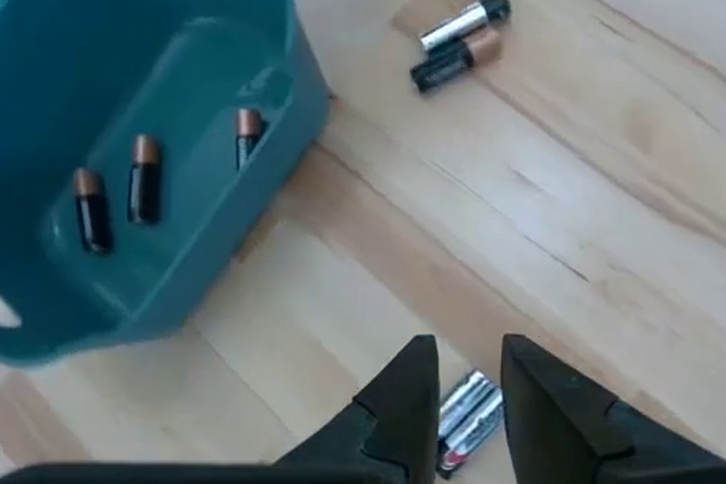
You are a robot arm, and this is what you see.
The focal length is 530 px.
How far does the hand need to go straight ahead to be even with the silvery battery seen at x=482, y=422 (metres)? roughly 0.105 m
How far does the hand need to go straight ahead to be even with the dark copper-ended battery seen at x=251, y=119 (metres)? roughly 0.200 m
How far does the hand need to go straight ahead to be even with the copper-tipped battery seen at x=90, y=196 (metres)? roughly 0.201 m
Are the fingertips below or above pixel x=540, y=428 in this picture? above
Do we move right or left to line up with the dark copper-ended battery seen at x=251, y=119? left
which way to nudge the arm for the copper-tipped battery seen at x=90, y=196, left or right left
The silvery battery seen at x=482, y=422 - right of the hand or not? yes
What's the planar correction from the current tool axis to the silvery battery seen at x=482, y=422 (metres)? 0.020 m right; 0.092 m down
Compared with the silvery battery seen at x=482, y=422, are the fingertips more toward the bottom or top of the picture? top
